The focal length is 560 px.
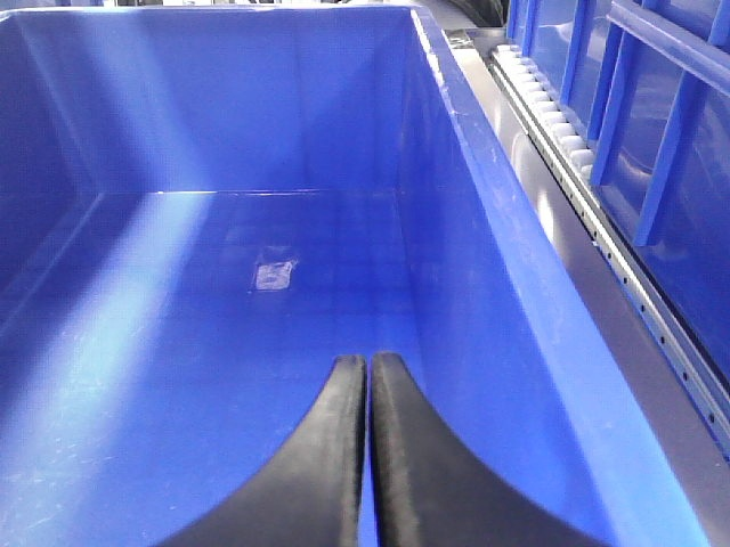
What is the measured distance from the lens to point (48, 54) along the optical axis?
18.89 inches

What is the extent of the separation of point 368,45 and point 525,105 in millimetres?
317

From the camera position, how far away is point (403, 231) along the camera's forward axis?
490 millimetres

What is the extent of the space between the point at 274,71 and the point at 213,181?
12.6 cm

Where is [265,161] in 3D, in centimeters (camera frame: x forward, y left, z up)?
(54.1, 9.5, 9.1)

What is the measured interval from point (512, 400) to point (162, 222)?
16.39 inches

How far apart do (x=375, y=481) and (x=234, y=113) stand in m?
0.47

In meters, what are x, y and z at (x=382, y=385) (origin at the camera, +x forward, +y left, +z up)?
(0.101, -0.003, -0.023)

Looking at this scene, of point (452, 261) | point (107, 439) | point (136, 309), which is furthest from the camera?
point (136, 309)

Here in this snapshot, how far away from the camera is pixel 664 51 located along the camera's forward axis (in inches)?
15.46

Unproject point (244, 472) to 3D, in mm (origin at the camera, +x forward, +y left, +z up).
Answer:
(304, 64, -116)

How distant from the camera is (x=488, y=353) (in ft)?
0.67

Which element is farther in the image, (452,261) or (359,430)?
(452,261)

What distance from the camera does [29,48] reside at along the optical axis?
0.47 metres

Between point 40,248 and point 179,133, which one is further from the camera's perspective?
point 179,133

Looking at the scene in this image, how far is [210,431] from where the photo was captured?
12.87 inches

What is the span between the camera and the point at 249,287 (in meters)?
0.44

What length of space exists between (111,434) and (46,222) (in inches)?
9.82

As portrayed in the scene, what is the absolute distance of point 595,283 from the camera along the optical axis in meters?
0.40

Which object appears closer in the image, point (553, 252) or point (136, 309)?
point (553, 252)

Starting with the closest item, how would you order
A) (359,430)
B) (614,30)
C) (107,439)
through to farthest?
(359,430)
(107,439)
(614,30)

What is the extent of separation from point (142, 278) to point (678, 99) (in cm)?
40.9

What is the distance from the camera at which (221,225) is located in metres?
0.51
